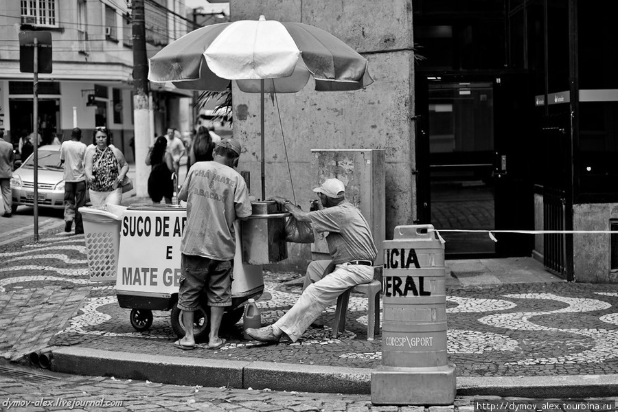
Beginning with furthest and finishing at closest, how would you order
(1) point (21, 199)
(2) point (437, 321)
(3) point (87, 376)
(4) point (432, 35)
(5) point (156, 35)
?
1. (5) point (156, 35)
2. (1) point (21, 199)
3. (4) point (432, 35)
4. (3) point (87, 376)
5. (2) point (437, 321)

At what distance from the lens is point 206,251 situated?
6789mm

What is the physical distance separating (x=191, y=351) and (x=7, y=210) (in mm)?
11451

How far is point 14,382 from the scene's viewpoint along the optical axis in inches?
248

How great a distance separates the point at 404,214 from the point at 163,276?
3720 mm

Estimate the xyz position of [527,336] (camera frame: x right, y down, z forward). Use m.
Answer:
(1.87, 1.12, 7.20)

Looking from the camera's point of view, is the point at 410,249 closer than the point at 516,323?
Yes

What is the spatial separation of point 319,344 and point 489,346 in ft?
4.56

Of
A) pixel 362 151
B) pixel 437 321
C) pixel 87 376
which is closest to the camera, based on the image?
pixel 437 321

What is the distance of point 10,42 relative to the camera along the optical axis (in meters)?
17.5

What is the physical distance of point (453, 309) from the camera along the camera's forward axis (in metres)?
8.51

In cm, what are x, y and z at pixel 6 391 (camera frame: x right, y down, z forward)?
(-214, 131, 597)

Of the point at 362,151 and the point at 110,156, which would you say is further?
the point at 110,156

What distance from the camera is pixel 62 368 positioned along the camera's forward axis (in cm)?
676

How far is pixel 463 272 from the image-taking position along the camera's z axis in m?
10.6

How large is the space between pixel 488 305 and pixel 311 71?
317 centimetres

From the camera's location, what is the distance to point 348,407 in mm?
5590

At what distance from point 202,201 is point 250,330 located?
1146 millimetres

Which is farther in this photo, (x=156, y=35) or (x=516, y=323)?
(x=156, y=35)

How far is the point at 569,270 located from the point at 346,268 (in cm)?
380

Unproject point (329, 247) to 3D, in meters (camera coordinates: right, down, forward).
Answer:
(0.18, 0.36, 7.35)

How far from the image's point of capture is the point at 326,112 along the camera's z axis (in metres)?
10.3

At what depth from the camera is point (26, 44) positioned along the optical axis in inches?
530
